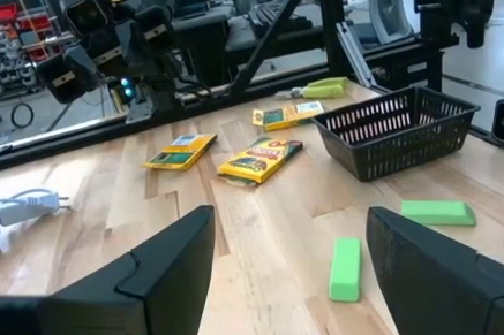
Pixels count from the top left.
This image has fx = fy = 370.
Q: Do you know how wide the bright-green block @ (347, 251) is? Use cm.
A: Best guess: 2.5 centimeters.
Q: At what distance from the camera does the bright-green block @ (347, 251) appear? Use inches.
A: Looks like 14.3 inches.
